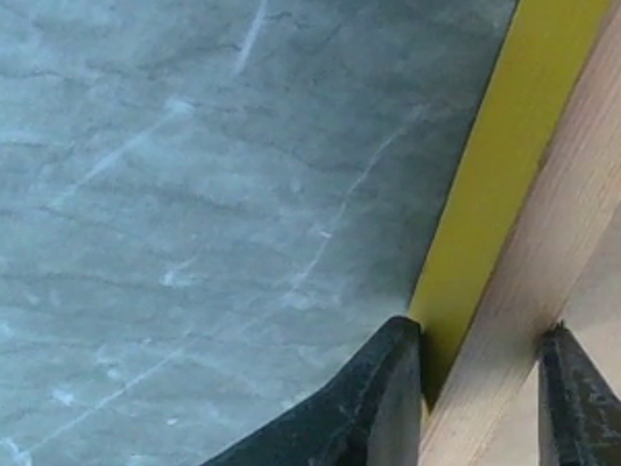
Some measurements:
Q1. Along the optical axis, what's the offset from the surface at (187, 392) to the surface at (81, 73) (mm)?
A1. Close to -53 millimetres.

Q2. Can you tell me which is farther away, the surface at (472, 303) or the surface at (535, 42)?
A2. My answer is the surface at (472, 303).

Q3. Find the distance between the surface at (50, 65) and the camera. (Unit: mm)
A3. It's roughly 113 millimetres from the lens.

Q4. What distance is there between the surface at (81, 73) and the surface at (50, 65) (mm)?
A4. Roughly 3 millimetres in a straight line.

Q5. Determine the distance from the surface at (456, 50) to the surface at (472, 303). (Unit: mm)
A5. Around 39 millimetres.

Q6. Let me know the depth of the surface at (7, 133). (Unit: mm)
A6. It's about 120 millimetres away.

